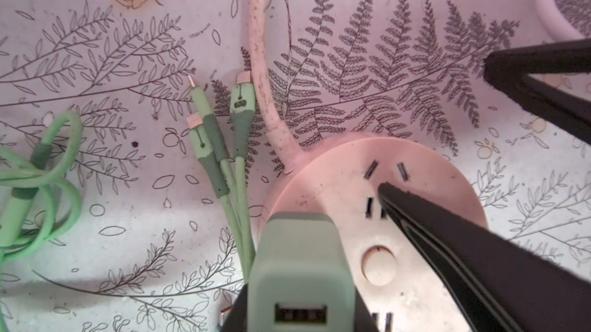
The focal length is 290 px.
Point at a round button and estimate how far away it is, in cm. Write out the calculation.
Pixel: (378, 259)
Edges: (379, 246), (379, 285)
Apparent size = 285 - 246 = 39 px
True size ≈ 1.5 cm
Depth = focal length · true size / apparent size = 290 · 1.5 / 39 = 11.2 cm
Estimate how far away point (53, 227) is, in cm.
12.6
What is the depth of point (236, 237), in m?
0.13
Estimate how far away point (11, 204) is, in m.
0.12
